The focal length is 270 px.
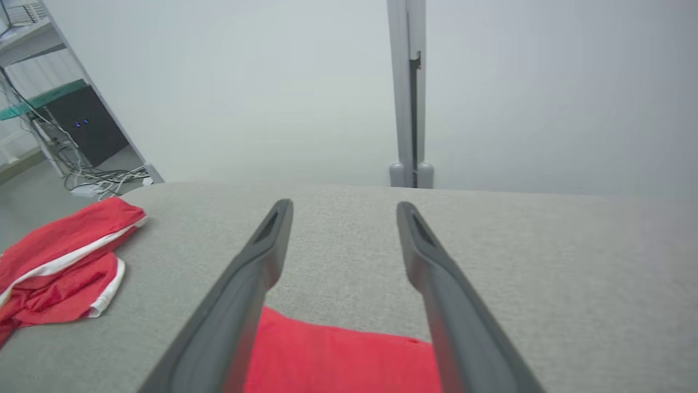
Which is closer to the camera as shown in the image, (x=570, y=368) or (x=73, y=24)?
(x=570, y=368)

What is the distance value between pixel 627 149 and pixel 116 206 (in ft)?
2.99

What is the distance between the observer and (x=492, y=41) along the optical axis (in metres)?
0.47

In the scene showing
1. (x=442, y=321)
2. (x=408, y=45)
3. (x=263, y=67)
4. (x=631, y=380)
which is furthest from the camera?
(x=263, y=67)

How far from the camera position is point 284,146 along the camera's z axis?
76.3 cm

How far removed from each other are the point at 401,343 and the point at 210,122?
81.3 centimetres

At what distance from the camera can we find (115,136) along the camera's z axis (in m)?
1.78

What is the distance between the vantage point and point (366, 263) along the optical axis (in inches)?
11.72

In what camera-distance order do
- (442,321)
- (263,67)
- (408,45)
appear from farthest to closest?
(263,67) → (408,45) → (442,321)

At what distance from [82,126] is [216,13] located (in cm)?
169.7

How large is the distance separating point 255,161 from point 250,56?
1.019 feet

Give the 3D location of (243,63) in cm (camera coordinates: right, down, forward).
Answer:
(-25.3, -31.6, 64.5)

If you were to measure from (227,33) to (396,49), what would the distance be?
39.3cm

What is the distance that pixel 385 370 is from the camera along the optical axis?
0.19 meters

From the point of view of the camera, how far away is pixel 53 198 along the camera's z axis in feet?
5.04

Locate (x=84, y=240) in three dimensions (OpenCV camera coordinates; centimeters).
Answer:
(-36.7, 6.7, 35.7)

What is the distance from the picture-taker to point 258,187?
49.5 centimetres

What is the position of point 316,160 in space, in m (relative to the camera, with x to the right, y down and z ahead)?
(-0.090, -0.094, 0.759)

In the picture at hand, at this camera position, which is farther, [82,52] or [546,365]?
[82,52]

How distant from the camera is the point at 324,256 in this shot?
31.5cm

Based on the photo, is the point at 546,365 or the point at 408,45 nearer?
the point at 546,365

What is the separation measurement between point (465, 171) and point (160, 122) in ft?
3.09

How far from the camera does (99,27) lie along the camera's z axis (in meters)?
0.70
